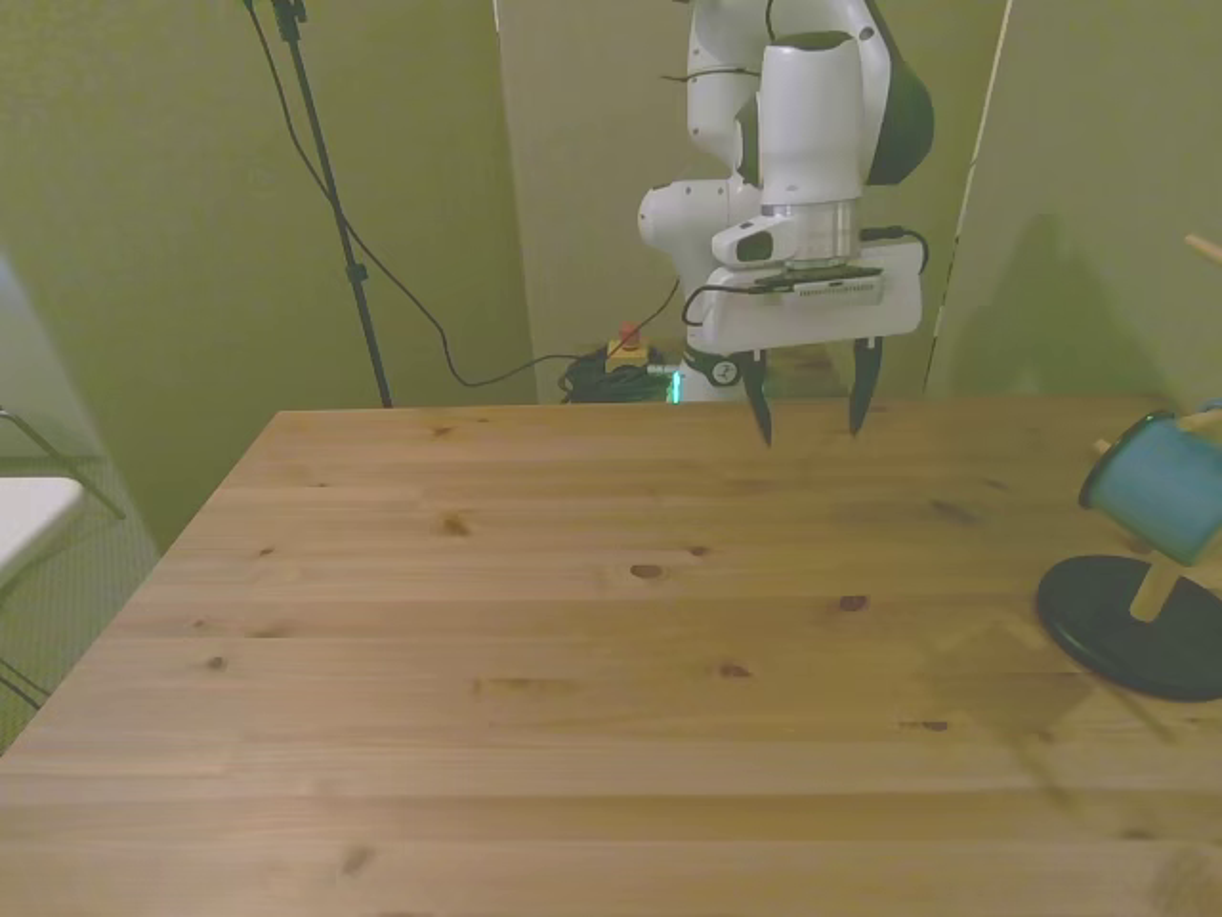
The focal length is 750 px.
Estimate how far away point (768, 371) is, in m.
0.703
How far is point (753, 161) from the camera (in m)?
0.673
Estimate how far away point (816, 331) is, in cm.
68.4
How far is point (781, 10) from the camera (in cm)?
77.3
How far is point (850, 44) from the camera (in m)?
0.598
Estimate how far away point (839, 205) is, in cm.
62.1
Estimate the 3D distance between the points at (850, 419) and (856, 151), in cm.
24.8
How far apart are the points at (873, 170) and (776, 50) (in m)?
0.157
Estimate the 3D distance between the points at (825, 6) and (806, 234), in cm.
29.5
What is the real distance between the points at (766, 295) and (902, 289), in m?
0.122
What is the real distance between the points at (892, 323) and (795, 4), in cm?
35.5
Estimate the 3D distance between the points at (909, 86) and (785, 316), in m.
0.232
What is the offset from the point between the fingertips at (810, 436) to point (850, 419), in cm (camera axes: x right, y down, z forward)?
3.9, -1.7, -0.2
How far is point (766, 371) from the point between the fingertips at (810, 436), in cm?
8.7
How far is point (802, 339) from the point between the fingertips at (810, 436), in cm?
10.5
